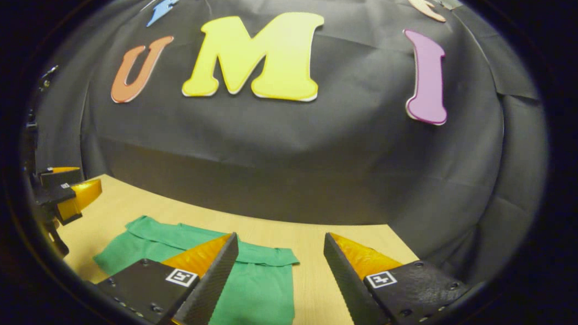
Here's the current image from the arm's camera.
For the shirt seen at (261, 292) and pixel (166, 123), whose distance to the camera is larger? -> Pixel (166, 123).
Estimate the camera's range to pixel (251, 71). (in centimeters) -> 34.5 cm.
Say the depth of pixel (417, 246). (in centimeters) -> 40.3 cm.
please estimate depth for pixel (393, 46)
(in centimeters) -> 29.1 cm.
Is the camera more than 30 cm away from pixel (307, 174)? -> Yes.
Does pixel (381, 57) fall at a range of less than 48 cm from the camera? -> Yes.
